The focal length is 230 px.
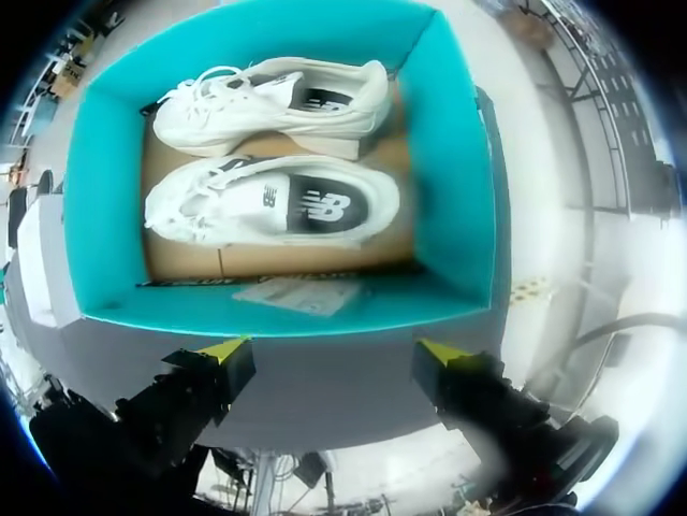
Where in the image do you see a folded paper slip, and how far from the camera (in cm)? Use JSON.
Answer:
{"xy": [295, 294], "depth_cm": 19.9}

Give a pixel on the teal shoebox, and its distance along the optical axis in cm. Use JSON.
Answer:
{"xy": [451, 183], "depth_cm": 18.0}

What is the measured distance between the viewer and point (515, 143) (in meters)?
1.012

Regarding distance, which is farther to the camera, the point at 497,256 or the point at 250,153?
the point at 497,256

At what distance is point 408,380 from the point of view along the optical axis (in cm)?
33.5

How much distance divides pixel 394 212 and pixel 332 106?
150 millimetres

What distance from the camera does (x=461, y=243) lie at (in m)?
0.179

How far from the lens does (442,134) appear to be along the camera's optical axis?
0.572 ft

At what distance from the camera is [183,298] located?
0.641 feet

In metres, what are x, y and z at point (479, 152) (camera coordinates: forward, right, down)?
(0.132, 0.108, -0.081)

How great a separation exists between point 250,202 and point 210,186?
0.040 metres

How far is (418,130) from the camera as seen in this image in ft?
0.726

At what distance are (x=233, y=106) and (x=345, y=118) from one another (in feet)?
0.335

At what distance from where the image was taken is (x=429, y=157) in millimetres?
209

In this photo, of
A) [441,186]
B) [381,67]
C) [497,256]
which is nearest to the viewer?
[381,67]

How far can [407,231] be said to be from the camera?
277mm

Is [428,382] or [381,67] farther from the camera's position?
[381,67]

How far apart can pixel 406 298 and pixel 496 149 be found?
31.8 centimetres

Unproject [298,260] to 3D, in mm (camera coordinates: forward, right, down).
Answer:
(274, -46, 2)
